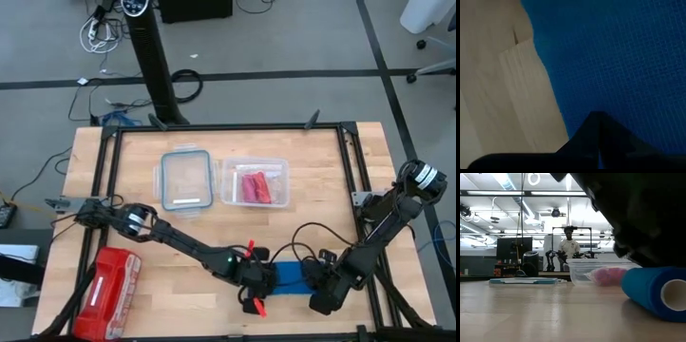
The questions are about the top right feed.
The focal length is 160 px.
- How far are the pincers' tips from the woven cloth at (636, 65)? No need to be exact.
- 4cm
